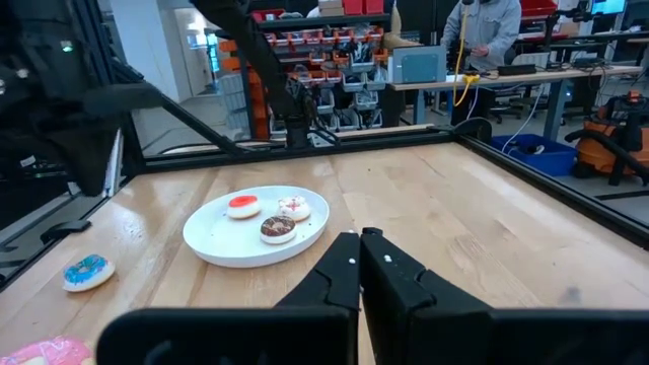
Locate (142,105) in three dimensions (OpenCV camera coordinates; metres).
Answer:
(-0.159, -0.067, 0.282)

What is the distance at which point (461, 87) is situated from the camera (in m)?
2.240

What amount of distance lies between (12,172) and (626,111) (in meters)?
3.192

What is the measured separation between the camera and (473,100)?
98.53 inches

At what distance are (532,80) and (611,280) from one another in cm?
241.0

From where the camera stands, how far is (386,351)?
74 mm

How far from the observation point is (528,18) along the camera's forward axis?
10.010ft

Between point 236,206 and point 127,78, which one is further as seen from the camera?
point 127,78

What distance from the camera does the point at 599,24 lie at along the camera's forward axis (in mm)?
3266

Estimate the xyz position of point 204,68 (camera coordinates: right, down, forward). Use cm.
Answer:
(-180.1, -169.6, 481.9)

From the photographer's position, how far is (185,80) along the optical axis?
4.705 meters

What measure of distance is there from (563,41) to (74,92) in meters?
3.943

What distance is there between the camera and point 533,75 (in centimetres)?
228.0

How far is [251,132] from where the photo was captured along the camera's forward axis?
8.421ft

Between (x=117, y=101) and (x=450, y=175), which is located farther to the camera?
(x=450, y=175)

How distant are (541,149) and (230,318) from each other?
2.977m

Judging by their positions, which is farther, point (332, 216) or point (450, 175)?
point (450, 175)

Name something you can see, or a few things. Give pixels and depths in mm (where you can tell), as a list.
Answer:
- small red donut (241, 203): 481 mm
- person (487, 24)
